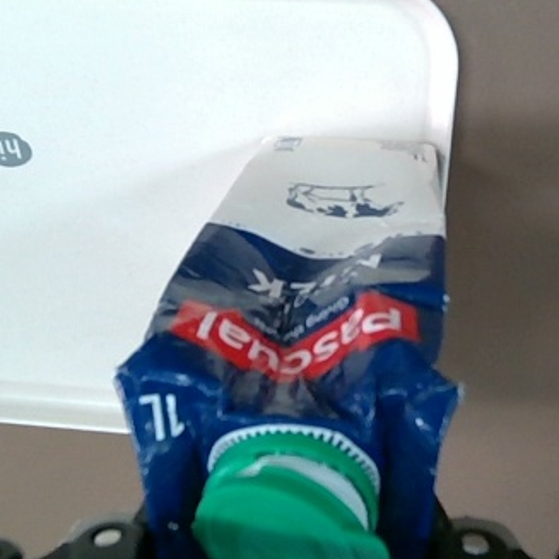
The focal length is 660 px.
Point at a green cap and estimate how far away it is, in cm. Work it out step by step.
Position in the image: (286, 511)
Edges: (197, 517), (375, 521)
Apparent size = √((375 - 197)² + (521 - 517)²) = 178 px
Real size ≈ 2.9 cm
Distance from the camera = focal length · real size / apparent size = 660 · 2.9 / 178 = 10.8 cm
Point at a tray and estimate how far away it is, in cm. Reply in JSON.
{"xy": [21, 135], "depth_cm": 29.3}
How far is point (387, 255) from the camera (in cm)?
15.1
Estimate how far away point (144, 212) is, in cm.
30.0
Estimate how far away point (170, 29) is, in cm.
27.5
